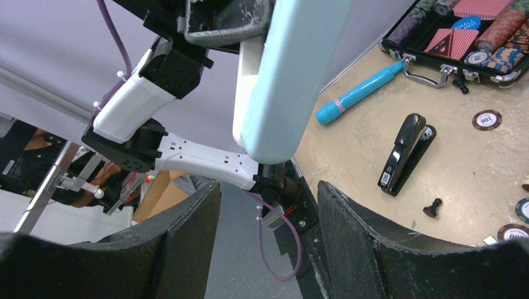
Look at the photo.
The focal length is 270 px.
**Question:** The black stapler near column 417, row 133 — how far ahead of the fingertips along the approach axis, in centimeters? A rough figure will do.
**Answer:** 26

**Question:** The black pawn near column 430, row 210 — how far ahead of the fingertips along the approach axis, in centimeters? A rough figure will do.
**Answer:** 15

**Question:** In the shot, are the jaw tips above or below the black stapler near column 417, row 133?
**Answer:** below

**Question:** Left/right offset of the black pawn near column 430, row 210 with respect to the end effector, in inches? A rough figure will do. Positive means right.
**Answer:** 10

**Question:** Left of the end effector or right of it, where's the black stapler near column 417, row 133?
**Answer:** right

